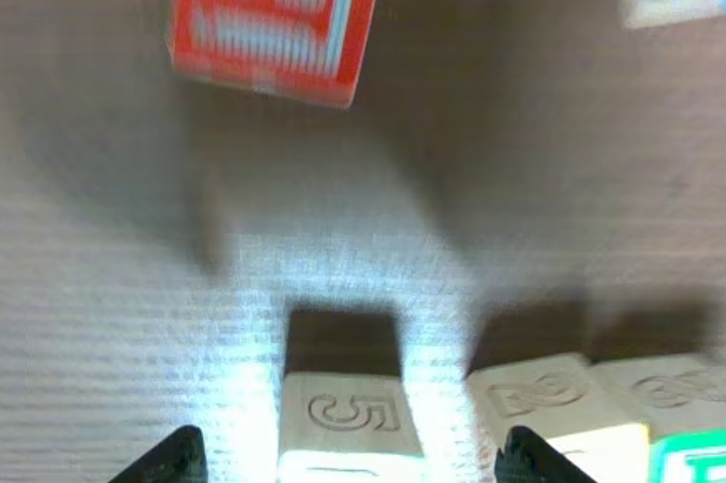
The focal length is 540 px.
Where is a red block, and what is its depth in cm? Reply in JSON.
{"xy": [272, 22], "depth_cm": 7.9}
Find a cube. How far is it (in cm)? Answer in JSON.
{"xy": [723, 442], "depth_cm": 11.1}
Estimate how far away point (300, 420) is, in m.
0.111
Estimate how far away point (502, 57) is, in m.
0.111
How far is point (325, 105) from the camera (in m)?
0.112
